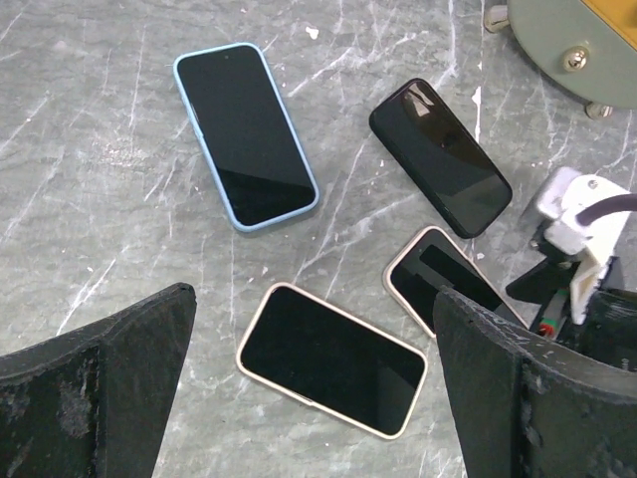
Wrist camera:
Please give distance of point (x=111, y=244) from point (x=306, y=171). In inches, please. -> 6.2 in
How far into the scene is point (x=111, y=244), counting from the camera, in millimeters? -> 318 mm
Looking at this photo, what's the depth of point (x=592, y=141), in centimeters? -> 47.0 cm
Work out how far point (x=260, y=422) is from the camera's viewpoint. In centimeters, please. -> 32.7 cm
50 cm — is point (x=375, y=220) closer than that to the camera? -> yes
